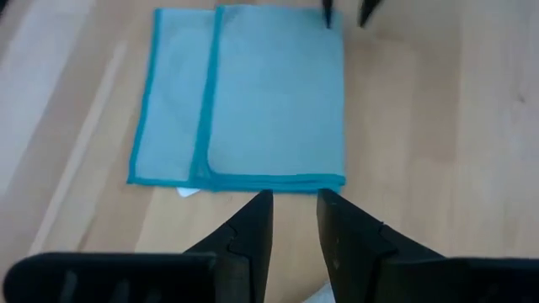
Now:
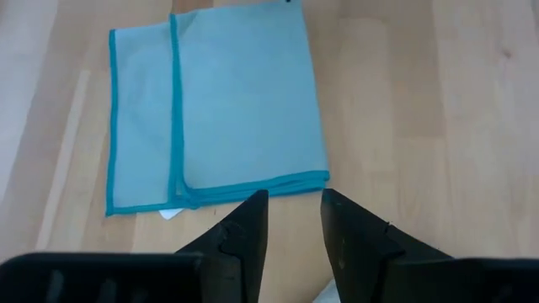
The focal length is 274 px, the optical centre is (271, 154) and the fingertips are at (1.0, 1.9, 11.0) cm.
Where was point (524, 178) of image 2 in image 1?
[521, 209]
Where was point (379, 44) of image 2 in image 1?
[408, 69]
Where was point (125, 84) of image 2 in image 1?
[162, 61]
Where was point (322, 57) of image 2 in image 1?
[353, 72]
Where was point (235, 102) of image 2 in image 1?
[266, 98]
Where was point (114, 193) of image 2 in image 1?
[138, 163]
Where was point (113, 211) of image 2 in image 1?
[133, 180]
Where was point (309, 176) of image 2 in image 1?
[326, 178]
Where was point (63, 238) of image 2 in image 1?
[79, 200]
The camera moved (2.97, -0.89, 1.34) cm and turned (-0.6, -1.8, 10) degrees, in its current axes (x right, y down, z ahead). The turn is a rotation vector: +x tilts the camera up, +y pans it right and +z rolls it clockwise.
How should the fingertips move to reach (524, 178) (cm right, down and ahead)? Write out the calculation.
Same point in image 1: (521, 209)
Lens distortion: small
With the camera's turn undone = (521, 209) rotated by (0.6, 1.8, -10) degrees = (543, 161)
Parallax in x = 543 − 524 = 19 px
Pixels from centre = 543 − 271 = 272 px
Depth = (focal length × move right − pixels from centre × move ahead) / parallax = (274 × 2.97 − 272 × 1.34) / 19 = (813.78 − 364.48) / 19 = 449.3 / 19 = 23.6 cm
Right of the camera ≈ 22.1 cm
Down from the camera ≈ 2.1 cm
Offset = (right, down, depth) − fingertips = (22.1, 2.1, 23.6) − (1.0, 1.9, 11.0) = (21.1, 0.2, 12.6) cm
Would closing now pinch that exact spot? no
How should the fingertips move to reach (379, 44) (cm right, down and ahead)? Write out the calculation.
Same point in image 1: (408, 69)
Lens distortion: small
With the camera's turn undone = (408, 69) rotated by (0.6, 1.8, -10) degrees = (402, 41)
Parallax in x = 402 − 379 = 23 px
Pixels from centre = 402 − 271 = 131 px
Depth = (focal length × move right − pixels from centre × move ahead) / parallax = (274 × 2.97 − 131 × 1.34) / 23 = (813.78 − 175.54) / 23 = 638.24 / 23 = 27.7 cm
Right of the camera ≈ 11.0 cm
Down from the camera ≈ -11.3 cm
Offset = (right, down, depth) − fingertips = (11.0, -11.3, 27.7) − (1.0, 1.9, 11.0) = (10.0, -13.2, 16.7) cm
Would closing now pinch that exact spot? no
